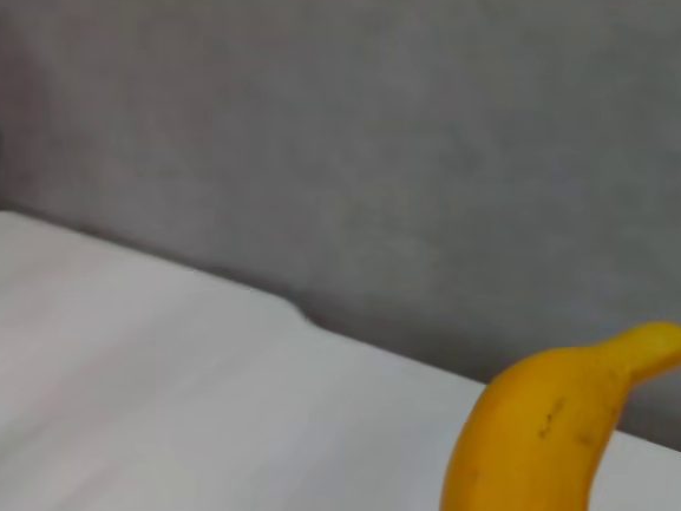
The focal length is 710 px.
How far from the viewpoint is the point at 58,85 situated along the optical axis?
0.729 metres

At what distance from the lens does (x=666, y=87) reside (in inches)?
16.92

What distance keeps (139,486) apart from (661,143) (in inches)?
15.57

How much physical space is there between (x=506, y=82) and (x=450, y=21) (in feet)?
0.183

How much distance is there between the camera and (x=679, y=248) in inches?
18.46

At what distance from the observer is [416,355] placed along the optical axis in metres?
0.627

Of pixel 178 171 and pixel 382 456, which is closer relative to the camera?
pixel 382 456

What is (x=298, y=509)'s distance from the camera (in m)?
0.451

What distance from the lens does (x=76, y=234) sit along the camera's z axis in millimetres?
783

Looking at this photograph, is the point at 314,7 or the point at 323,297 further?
the point at 323,297

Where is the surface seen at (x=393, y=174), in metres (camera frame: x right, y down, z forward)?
(0.042, -0.064, 0.560)

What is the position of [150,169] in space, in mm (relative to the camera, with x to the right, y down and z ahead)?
(-188, -85, 713)

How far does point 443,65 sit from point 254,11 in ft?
0.533

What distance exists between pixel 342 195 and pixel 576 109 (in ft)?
0.677

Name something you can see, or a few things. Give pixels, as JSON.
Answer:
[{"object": "banana", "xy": [532, 452]}]

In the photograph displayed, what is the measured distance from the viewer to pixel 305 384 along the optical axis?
1.827 feet

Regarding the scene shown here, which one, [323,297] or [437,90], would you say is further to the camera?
[323,297]

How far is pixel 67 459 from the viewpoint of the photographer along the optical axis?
487 millimetres
